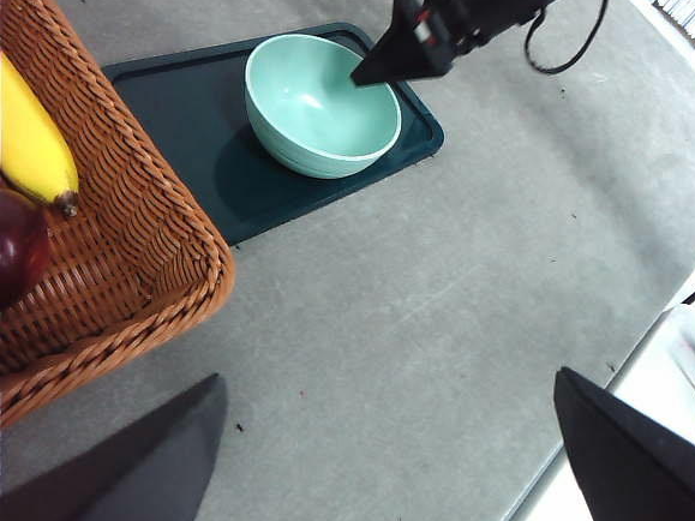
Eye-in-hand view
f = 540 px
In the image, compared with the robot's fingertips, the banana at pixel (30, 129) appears higher.
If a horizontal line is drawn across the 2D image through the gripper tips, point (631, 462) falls below it.
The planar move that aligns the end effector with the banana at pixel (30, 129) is 20.0 cm to the left and 3.1 cm up.
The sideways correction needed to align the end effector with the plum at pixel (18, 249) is 18.3 cm to the left.
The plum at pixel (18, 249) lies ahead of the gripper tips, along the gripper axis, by 14.5 cm.
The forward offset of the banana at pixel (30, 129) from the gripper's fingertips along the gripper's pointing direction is 20.1 cm.
